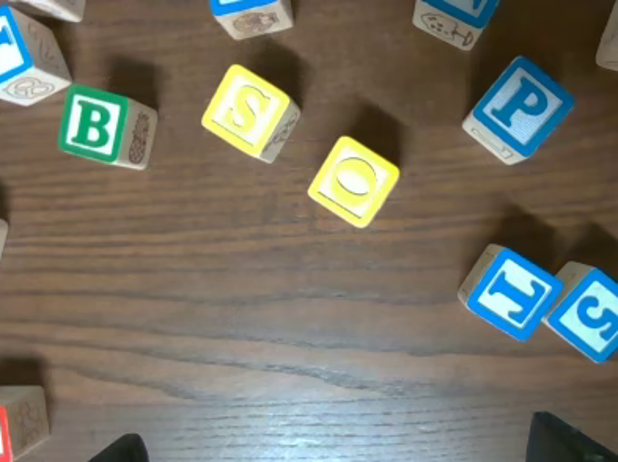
Question: If the photo is rotated 90 degrees clockwise, which ends up farther left: the yellow cube at x=357, y=178 or the red-lettered wooden cube at x=2, y=423? Format: JSON
Answer: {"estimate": "the red-lettered wooden cube"}

Question: If x runs from the photo's left edge rightward, is the red-lettered wooden cube at x=2, y=423's x minus the yellow cube at x=357, y=178's x positive? Format: JSON
Answer: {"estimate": "no"}

Question: In this photo, which edge of the red-lettered wooden cube at x=2, y=423 faces toward the yellow cube at x=357, y=178: left or right? Format: JSON
Answer: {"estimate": "right"}

